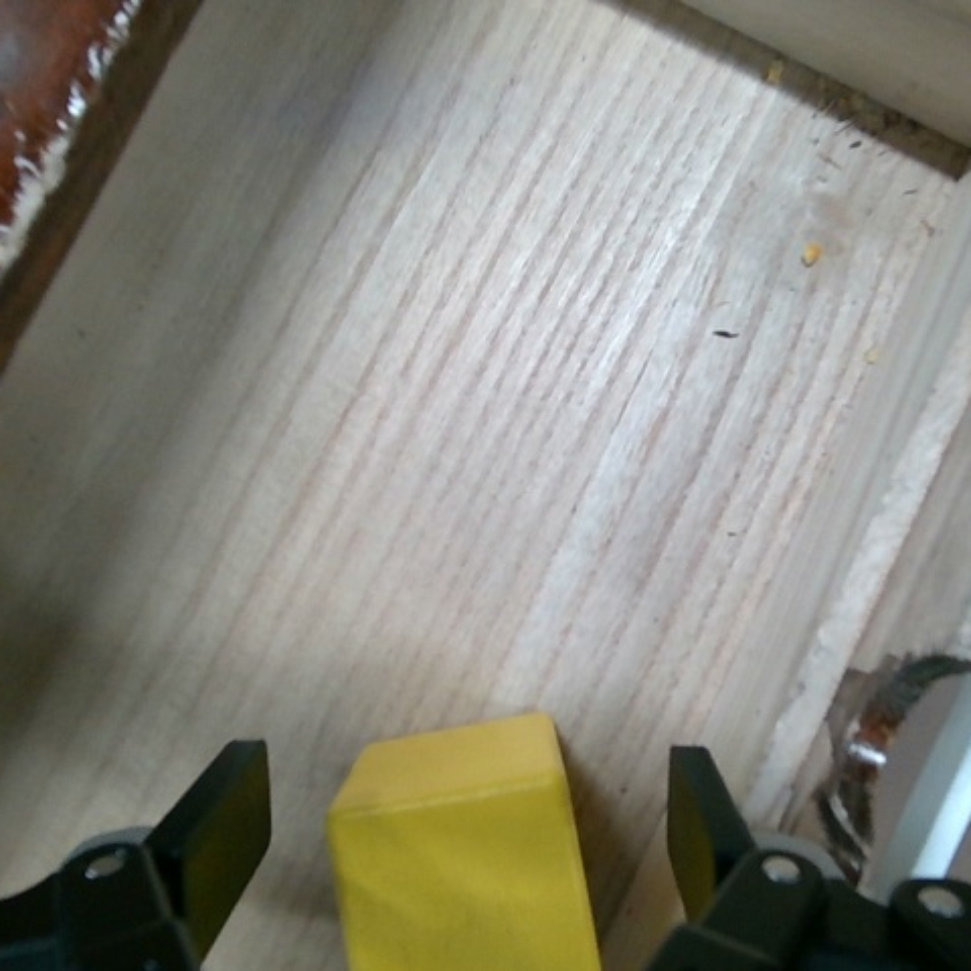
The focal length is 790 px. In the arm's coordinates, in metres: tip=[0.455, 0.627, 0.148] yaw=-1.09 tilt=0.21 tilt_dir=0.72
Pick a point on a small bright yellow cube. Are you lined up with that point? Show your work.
Small bright yellow cube: pixel (462, 850)
Where the gripper would land: (478, 766)
Offset right in the picture ≈ -0.003 m
Offset up in the picture ≈ -0.016 m
Picture right, in the arm's axes = (cos(yaw), sin(yaw)) = (cos(-1.09), sin(-1.09)) = (0.462, -0.887)
Picture up, in the arm's axes = (-sin(yaw), cos(yaw)) = (0.887, 0.462)
Move = offset right × picture right + offset up × picture up = -0.003 × (0.462, -0.887) + (-0.016) × (0.887, 0.462) = (-0.016, -0.005) m
Target = tip + move = (0.455, 0.627) + (-0.016, -0.005) = (0.439, 0.622) m
Length of the move = √((-0.016)² + (-0.005)²) = 0.017 m
Lined up (within 0.02 m)? 0.017 < 0.02, so yes
